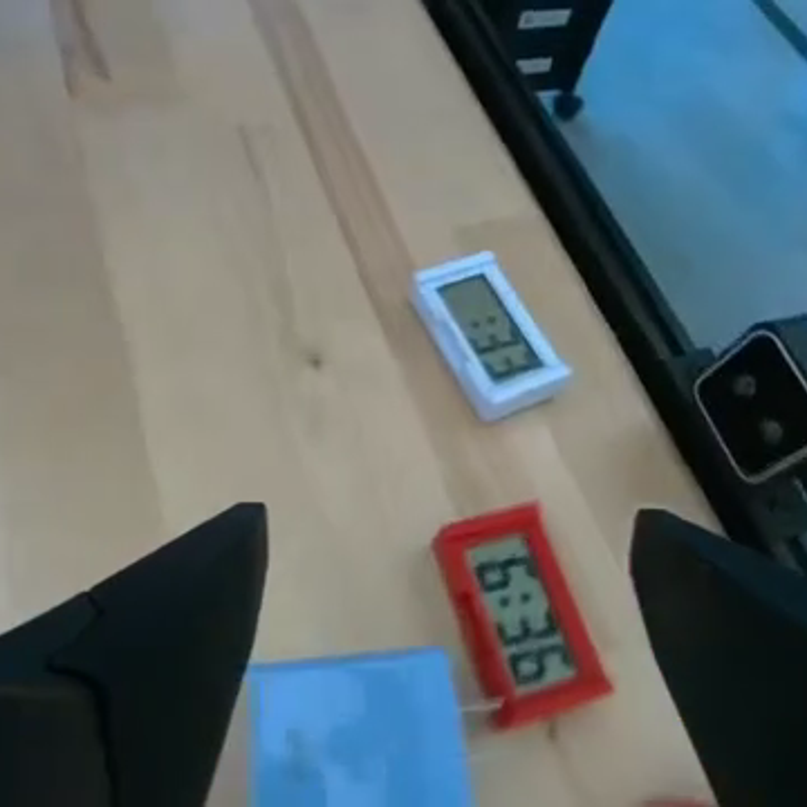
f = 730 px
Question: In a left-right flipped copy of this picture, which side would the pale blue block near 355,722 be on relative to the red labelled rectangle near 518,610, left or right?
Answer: Right

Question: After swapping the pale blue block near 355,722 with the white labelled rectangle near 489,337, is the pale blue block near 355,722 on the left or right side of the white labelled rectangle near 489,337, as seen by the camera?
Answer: Right

